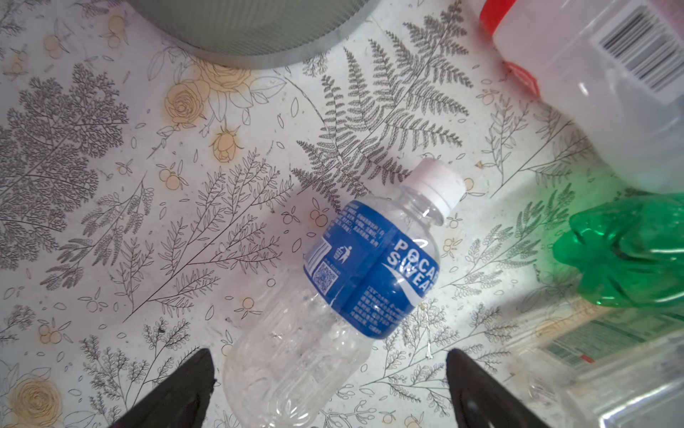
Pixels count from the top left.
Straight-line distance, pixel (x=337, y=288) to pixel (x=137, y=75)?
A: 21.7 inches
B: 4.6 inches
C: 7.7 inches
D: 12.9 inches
C
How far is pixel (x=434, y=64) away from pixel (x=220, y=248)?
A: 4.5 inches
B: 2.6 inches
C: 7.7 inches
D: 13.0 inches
C
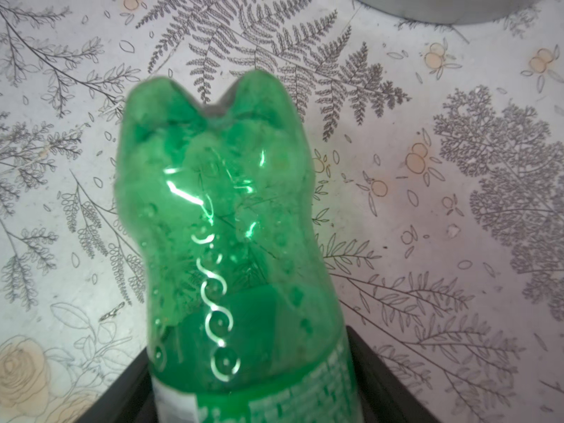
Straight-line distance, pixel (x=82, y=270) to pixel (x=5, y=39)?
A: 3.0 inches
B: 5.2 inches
B
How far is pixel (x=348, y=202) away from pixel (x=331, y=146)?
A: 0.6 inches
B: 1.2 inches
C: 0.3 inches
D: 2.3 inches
B
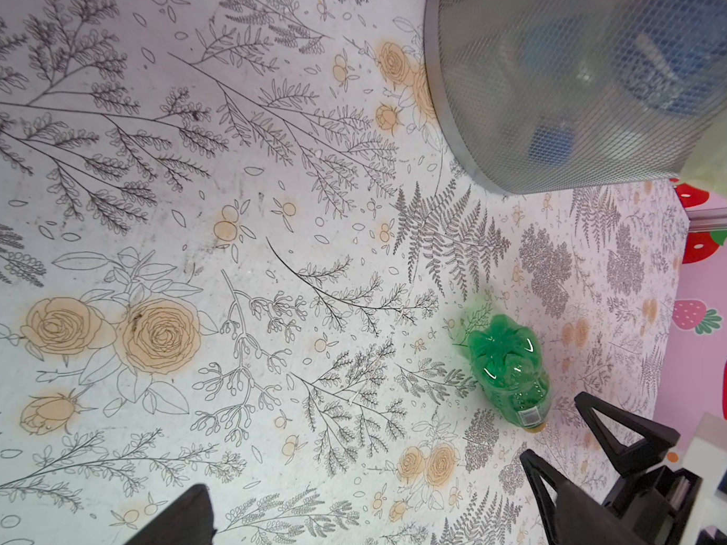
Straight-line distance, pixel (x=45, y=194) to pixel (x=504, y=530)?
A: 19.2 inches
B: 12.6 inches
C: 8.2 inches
A
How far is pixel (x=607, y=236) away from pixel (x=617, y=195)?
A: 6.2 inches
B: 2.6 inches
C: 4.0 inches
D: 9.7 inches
B
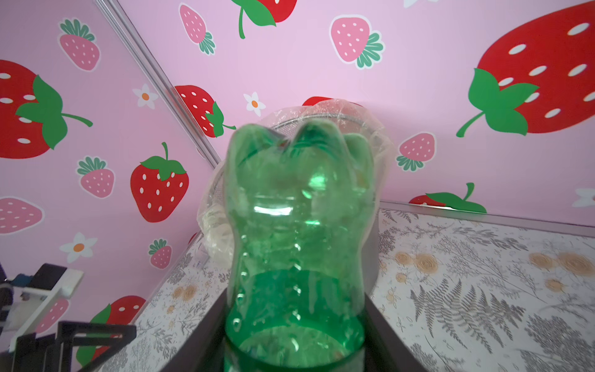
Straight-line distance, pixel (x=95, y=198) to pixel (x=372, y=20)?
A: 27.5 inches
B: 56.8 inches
A
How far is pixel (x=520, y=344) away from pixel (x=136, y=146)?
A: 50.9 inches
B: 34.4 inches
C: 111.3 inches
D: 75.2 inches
B
